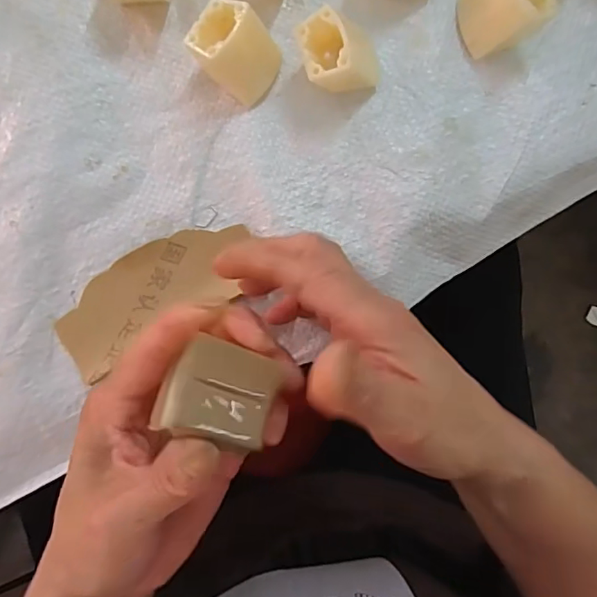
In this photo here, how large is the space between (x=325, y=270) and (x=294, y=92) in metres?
0.142

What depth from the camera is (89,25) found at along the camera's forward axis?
11.17 inches

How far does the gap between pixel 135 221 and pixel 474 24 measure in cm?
22.2

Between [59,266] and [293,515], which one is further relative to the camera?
[293,515]

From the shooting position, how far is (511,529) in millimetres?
231

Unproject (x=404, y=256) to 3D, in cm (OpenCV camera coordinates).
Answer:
(6.0, -2.4, 28.7)

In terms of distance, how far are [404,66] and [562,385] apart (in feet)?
2.938

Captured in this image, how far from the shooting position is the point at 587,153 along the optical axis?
29.0 cm

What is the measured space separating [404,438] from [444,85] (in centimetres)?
20.5

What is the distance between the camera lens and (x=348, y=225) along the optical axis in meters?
0.284

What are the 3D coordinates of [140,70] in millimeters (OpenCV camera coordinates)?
(-90, -130, 286)

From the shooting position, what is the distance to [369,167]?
0.285m

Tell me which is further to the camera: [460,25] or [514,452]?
[460,25]

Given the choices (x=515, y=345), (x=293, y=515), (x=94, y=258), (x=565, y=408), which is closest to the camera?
(x=94, y=258)

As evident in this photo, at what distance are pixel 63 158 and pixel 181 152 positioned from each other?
6.3cm

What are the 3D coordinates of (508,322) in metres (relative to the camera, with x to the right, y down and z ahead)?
(0.208, 0.023, 0.505)

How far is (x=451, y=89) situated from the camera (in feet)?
0.935

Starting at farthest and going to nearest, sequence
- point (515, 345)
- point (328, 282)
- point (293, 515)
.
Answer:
point (515, 345) → point (293, 515) → point (328, 282)

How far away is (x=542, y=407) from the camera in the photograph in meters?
1.002

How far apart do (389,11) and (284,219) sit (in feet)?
0.457

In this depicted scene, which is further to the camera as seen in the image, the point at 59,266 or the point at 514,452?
the point at 59,266

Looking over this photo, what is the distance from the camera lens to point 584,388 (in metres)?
1.005

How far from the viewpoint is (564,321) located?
100.1 centimetres
